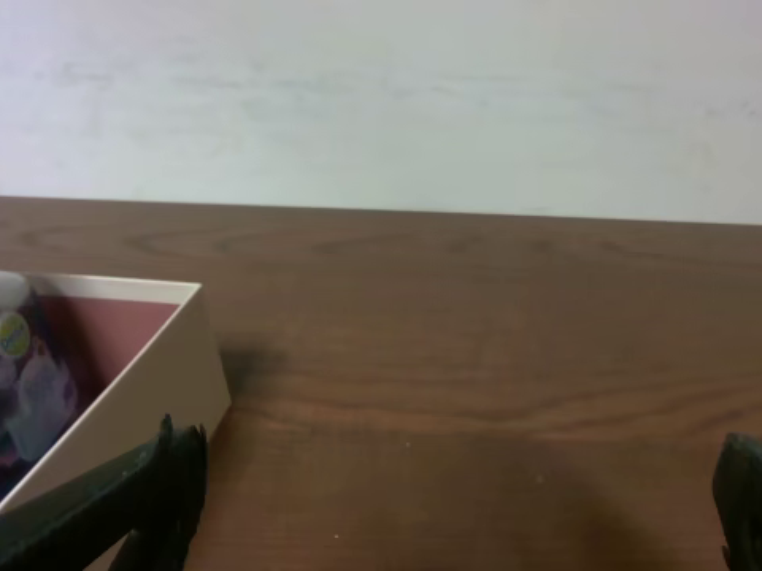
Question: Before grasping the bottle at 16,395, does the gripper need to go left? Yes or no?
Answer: Yes.

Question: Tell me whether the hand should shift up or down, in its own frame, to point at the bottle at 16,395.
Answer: Down.

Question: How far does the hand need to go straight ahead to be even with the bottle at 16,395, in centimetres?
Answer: 13.7 centimetres.

